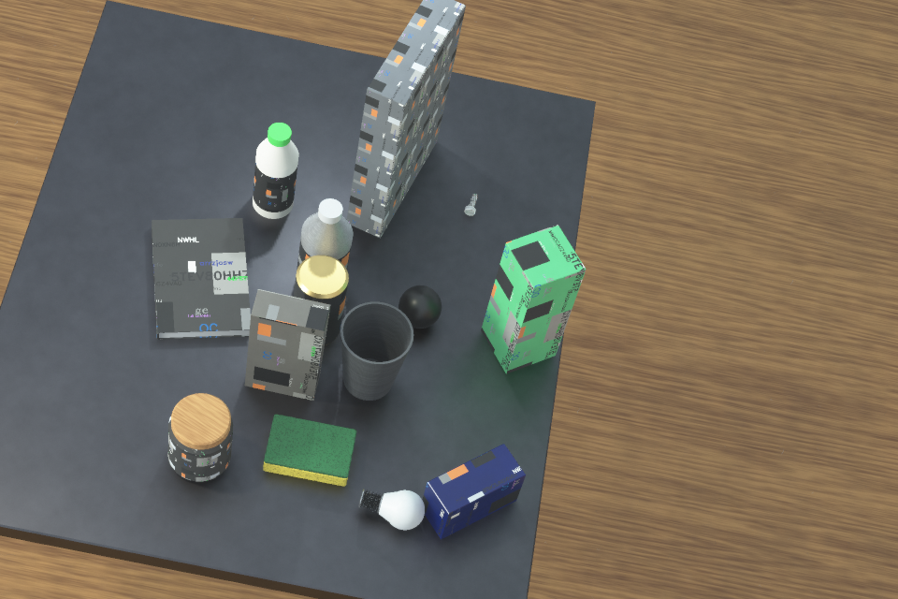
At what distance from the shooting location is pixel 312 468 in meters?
2.261

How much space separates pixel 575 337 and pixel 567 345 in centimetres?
2.6

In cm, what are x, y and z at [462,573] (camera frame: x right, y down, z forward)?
(1.7, 33.3, 224.2)

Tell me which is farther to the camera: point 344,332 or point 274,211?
point 274,211

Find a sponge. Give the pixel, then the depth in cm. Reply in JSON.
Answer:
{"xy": [310, 450], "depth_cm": 227.3}

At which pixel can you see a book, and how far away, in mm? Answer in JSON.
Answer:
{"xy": [200, 278], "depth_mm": 2401}

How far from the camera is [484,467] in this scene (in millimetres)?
2244

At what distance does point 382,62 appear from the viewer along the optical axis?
8.745ft

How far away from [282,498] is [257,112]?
1.977ft

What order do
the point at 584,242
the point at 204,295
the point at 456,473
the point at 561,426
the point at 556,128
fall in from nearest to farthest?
the point at 456,473 → the point at 204,295 → the point at 556,128 → the point at 561,426 → the point at 584,242

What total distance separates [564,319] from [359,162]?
0.334m

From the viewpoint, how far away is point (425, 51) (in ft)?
7.578

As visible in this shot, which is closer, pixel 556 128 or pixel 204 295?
pixel 204 295

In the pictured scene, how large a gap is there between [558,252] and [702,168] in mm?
1430

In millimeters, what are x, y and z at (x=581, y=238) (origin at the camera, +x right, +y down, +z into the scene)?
(252, -117, 3503)

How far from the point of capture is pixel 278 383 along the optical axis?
2.323 m

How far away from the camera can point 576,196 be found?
2.581 m

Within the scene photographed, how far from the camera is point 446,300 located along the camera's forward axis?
2.456m

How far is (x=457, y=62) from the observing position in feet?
12.137
